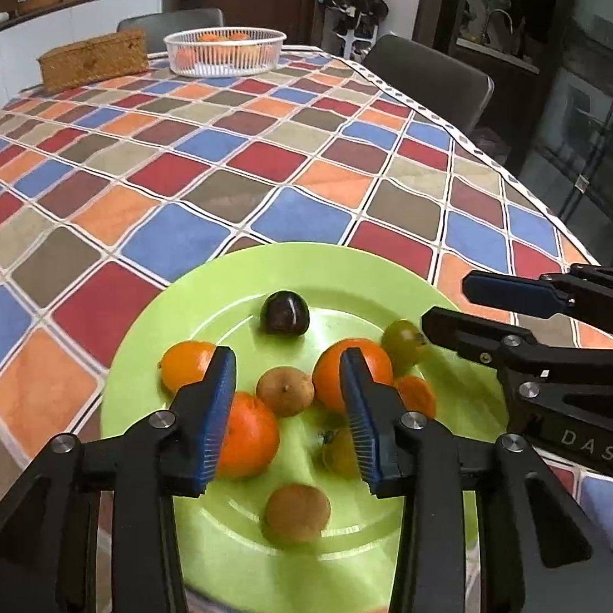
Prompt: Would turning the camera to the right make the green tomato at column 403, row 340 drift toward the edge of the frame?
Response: no

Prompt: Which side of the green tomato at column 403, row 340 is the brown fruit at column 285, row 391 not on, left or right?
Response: right

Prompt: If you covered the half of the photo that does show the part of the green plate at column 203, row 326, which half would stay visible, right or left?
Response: right

